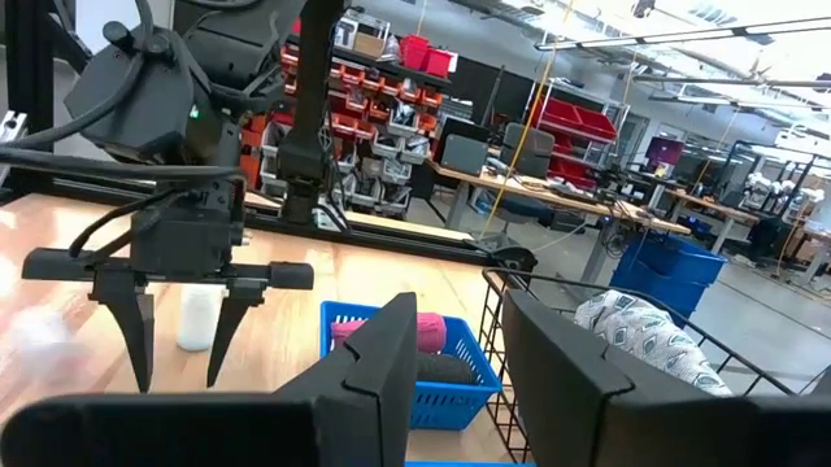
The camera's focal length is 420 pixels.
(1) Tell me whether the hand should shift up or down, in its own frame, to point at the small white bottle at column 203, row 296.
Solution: down
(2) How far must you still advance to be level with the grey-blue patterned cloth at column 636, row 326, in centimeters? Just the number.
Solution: 23.7
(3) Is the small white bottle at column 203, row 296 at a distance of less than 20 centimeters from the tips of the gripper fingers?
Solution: No.
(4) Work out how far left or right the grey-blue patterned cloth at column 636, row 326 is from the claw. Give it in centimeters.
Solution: right: 18.9
